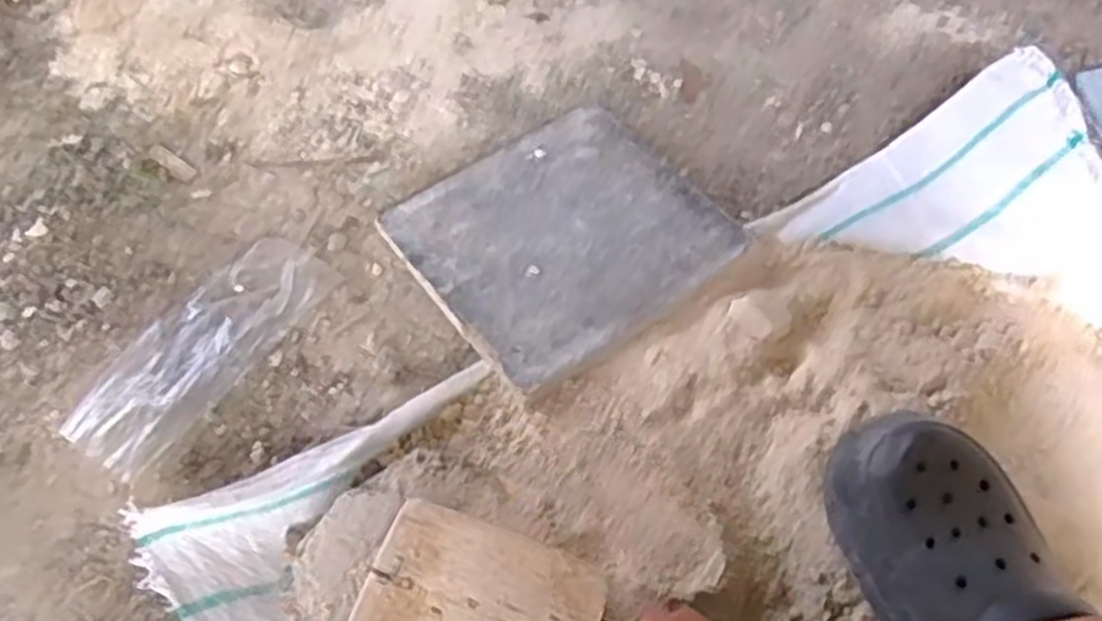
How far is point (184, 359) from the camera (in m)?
0.74
